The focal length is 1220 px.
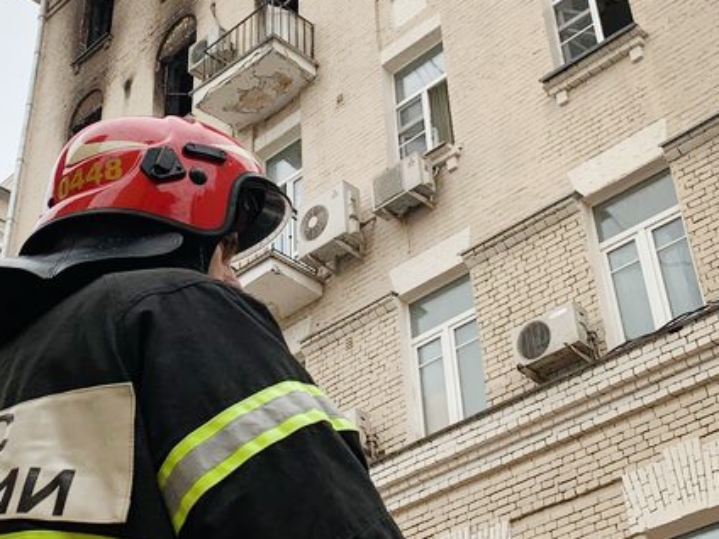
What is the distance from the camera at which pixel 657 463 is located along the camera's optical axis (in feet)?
30.6

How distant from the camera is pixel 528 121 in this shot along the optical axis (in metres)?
11.7

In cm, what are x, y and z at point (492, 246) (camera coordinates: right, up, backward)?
(121, 22, -1134)

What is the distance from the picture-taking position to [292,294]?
12.9 m

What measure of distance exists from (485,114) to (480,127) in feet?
0.49

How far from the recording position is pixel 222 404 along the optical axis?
2.16 metres

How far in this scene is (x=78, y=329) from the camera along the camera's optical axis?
7.79 ft

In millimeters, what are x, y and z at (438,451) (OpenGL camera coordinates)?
(664, -1554, -10781)

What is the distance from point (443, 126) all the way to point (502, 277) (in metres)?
2.51

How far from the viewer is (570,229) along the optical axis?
10.8 meters

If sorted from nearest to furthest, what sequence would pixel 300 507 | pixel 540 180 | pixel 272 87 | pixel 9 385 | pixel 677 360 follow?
pixel 300 507
pixel 9 385
pixel 677 360
pixel 540 180
pixel 272 87

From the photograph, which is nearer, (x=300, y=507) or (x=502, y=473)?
(x=300, y=507)

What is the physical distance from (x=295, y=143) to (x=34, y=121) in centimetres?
669

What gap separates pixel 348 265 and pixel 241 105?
10.5 ft

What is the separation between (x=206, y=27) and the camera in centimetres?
1692

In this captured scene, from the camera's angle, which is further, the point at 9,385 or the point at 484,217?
the point at 484,217

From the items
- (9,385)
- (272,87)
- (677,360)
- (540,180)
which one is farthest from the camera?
(272,87)

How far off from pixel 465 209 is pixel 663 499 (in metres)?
3.74

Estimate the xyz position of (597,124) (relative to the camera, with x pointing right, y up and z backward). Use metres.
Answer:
(2.12, 1.30, -11.04)

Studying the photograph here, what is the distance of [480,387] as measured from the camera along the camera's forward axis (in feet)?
36.7

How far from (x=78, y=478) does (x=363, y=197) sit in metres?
10.9

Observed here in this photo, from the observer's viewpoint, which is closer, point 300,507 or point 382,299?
point 300,507

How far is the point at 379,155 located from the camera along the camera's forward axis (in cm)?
1330
